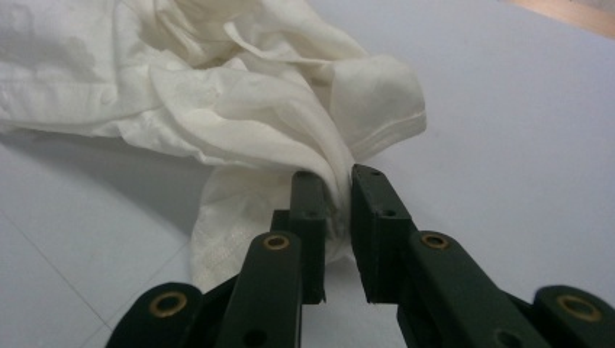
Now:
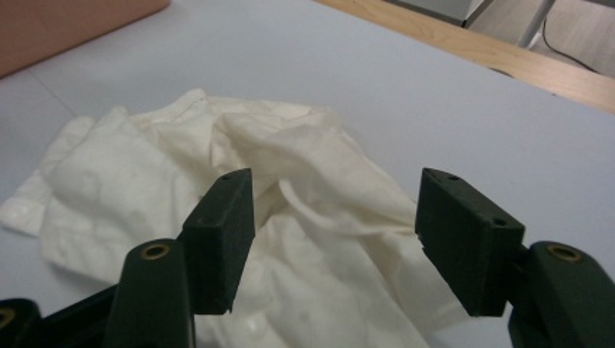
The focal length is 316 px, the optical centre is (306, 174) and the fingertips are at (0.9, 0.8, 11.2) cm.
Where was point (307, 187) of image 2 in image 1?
[250, 22]
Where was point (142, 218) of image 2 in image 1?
[81, 44]
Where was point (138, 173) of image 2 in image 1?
[75, 6]
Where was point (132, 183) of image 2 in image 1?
[68, 14]
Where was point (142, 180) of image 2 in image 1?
[80, 12]
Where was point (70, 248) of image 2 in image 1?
[12, 100]
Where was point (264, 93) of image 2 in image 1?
out of view
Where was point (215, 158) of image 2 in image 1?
[158, 3]
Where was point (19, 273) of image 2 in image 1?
out of view
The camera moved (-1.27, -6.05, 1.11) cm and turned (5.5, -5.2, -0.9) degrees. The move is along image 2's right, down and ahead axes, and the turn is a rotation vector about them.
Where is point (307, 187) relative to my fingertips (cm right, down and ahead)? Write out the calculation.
In image 1: (250, 22)
Lens distortion: small
With the camera's turn undone = (250, 22) rotated by (-5.5, 5.2, 0.9) degrees = (283, 59)
Parallax in y = 59 − 187 = -128 px
Pixels from centre = 59 − 174 = -115 px
Depth = (focal length × move down − pixels from centre × move ahead) / parallax = (316 × (-6.05) − (-115) × 1.11) / (-128) = (-1911.8 − (-127.65)) / (-128) = -1784.15 / (-128) = 13.9 cm
Right of the camera = (x − centre x) × depth / focal length = (307 − 306) × 13.9 / 316 = 0.0 cm
Down from the camera = (y − centre y) × depth / focal length = (187 − 174) × 13.9 / 316 = 0.6 cm
From the fingertips = (right, down, depth) − fingertips = (0.0, 0.6, 13.9) − (0.9, 0.8, 11.2) = (-0.9, -0.2, 2.7) cm
Between the fingers? no
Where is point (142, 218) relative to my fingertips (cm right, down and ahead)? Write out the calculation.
In image 1: (81, 44)
Lens distortion: small
With the camera's turn undone = (81, 44) rotated by (-5.5, 5.2, 0.9) degrees = (130, 81)
Parallax in y = 81 − 218 = -137 px
Pixels from centre = 81 − 174 = -93 px
Depth = (focal length × move down − pixels from centre × move ahead) / parallax = (316 × (-6.05) − (-93) × 1.11) / (-137) = (-1911.8 − (-103.23)) / (-137) = -1808.57 / (-137) = 13.2 cm
Right of the camera = (x − centre x) × depth / focal length = (142 − 306) × 13.2 / 316 = -6.9 cm
Down from the camera = (y − centre y) × depth / focal length = (218 − 174) × 13.2 / 316 = 1.8 cm
From the fingertips = (right, down, depth) − fingertips = (-6.9, 1.8, 13.2) − (0.9, 0.8, 11.2) = (-7.8, 1.0, 2.0) cm
Between the fingers? no
